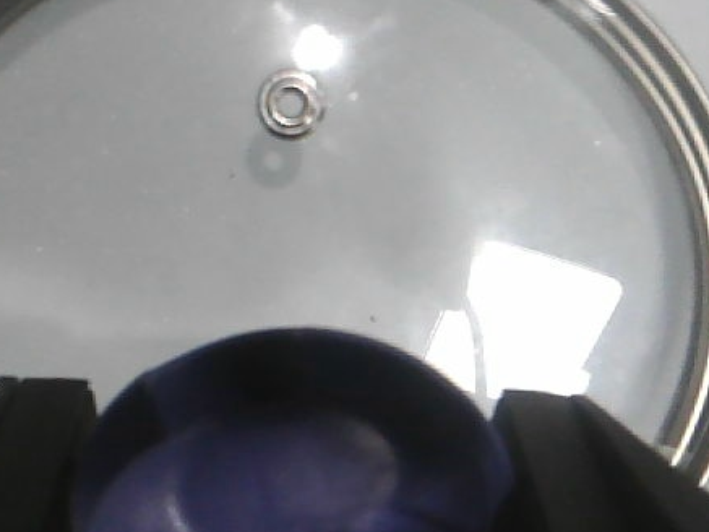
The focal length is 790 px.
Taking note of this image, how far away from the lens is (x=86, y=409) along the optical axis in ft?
0.330

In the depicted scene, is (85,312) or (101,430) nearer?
(101,430)

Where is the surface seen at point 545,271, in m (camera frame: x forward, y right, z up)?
(0.160, 0.037, -0.001)

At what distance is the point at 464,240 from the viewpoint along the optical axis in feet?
0.514

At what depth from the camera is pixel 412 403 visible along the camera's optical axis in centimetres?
10.2

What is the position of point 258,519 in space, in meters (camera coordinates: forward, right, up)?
(0.103, -0.012, -0.033)

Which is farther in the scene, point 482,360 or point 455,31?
point 482,360

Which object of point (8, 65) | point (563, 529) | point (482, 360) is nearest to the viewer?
point (563, 529)

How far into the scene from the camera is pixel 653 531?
0.279 ft

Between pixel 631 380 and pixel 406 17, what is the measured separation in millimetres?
87

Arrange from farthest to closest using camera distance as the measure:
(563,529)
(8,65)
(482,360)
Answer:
1. (482,360)
2. (8,65)
3. (563,529)

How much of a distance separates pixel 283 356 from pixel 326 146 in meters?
0.057

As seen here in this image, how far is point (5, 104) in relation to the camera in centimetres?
14.0

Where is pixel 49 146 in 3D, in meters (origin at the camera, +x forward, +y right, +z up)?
(0.144, -0.056, 0.022)

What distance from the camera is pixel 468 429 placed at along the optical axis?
0.101 m

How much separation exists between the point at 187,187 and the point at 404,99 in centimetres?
4.4

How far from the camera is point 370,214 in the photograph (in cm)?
15.3

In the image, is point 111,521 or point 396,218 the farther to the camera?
point 396,218

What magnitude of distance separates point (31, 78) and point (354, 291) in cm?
7.2

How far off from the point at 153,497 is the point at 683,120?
11.2 cm

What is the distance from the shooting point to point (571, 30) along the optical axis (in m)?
0.144

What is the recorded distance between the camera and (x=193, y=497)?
0.101 m

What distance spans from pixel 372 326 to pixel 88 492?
7.6 centimetres
